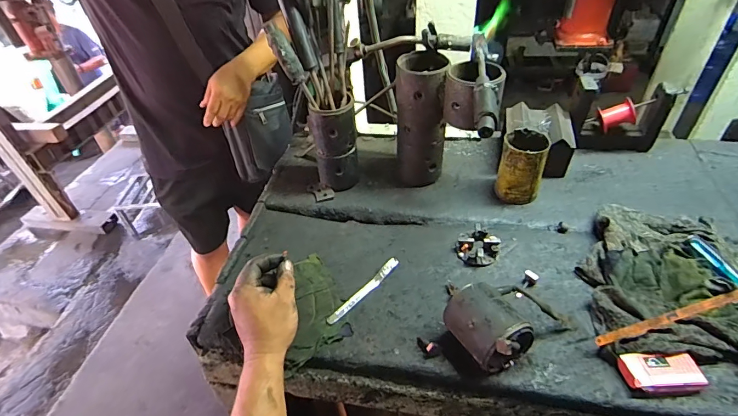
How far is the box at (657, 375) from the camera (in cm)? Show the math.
Endpoints: (620, 373), (703, 373)
Physical size ~ 9.9 cm
Apparent size = 703 - 620 = 83 px
Focal length ~ 400 px
Distance = focal length * physical size / apparent size = 400 * 9.9 / 83 = 47.7 cm
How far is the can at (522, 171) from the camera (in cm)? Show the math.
Endpoints: (530, 129), (513, 204)
Physical size ~ 13.6 cm
Apparent size = sqrt((530 - 513)**2 + (204 - 129)**2) = 77 px
Distance = focal length * physical size / apparent size = 400 * 13.6 / 77 = 70.6 cm
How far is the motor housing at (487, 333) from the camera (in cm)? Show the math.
Endpoints: (455, 288), (518, 358)
Physical size ~ 12.0 cm
Apparent size = sqrt((518 - 455)**2 + (358 - 288)**2) = 94 px
Distance = focal length * physical size / apparent size = 400 * 12.0 / 94 = 51.1 cm
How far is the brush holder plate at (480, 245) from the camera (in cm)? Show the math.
Endpoints: (459, 234), (495, 261)
Physical size ~ 7.4 cm
Apparent size = sqrt((495 - 459)**2 + (261 - 234)**2) = 45 px
Distance = focal length * physical size / apparent size = 400 * 7.4 / 45 = 65.8 cm
